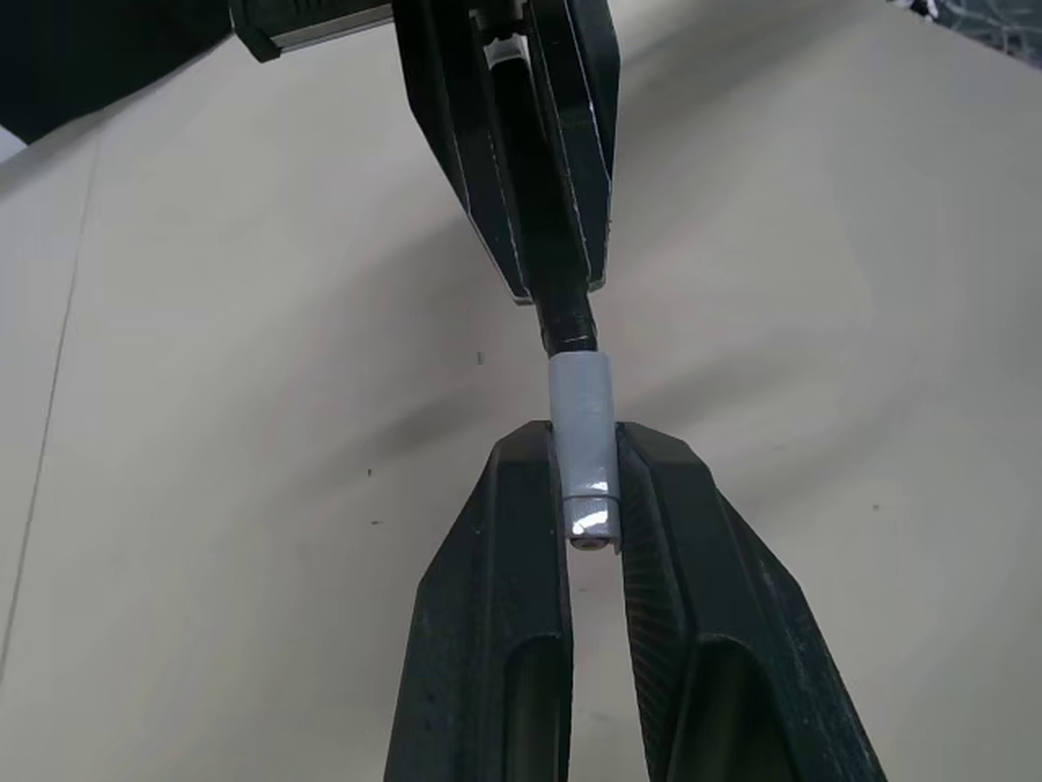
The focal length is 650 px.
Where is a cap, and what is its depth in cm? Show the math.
Position in the image: (582, 440)
Edge pixels: (578, 351), (591, 547)
Apparent span = √((591 - 578)² + (547 - 351)²) = 196 px
Actual span ≈ 2.9 cm
Distance from the camera = focal length · actual span / apparent span = 650 · 2.9 / 196 = 9.6 cm
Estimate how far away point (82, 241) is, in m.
0.405
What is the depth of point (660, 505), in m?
0.073
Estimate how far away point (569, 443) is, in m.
0.092
